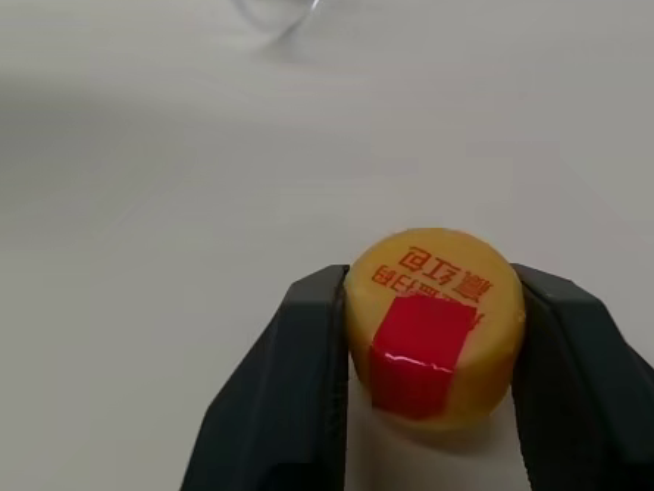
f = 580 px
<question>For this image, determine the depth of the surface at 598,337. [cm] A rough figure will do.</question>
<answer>about 7 cm</answer>
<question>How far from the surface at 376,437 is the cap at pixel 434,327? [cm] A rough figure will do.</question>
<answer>about 2 cm</answer>
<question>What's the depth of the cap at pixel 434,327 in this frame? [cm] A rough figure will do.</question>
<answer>about 8 cm</answer>
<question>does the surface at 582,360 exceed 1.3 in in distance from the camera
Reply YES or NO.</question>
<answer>YES</answer>
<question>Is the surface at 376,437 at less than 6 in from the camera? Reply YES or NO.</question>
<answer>YES</answer>
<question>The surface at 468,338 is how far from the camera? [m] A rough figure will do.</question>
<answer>about 0.08 m</answer>
